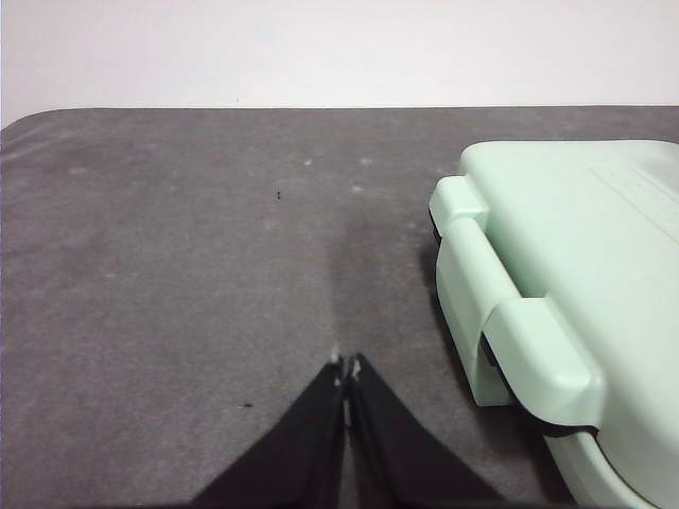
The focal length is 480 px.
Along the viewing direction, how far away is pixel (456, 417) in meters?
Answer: 0.249 m
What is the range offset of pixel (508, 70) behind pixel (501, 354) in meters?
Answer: 0.478 m
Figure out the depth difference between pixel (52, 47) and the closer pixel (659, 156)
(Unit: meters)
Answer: 0.292 m
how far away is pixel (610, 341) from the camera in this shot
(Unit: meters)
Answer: 0.174 m
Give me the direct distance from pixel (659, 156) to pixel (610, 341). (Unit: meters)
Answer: 0.203 m
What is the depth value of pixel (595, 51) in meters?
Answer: 0.670 m
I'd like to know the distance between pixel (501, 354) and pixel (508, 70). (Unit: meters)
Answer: 0.587 m
